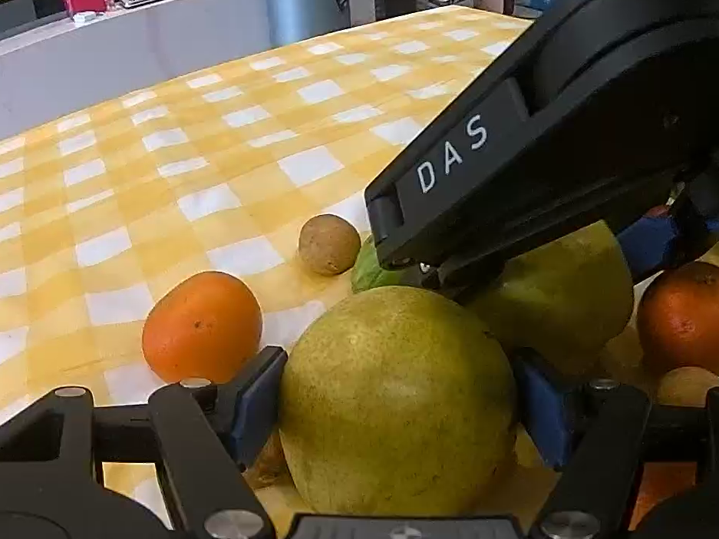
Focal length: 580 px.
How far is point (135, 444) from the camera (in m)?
0.09
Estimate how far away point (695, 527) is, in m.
0.06
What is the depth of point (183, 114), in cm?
44.8
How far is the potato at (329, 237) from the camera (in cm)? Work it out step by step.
Physical size ≈ 2.7 cm
Edge pixels: (329, 214), (329, 276)
Size in pixels = 276 − 214 = 62 px
Distance from the camera = focal length × physical size ÷ size in pixels = 580 × 2.7 ÷ 62 = 25.3 cm
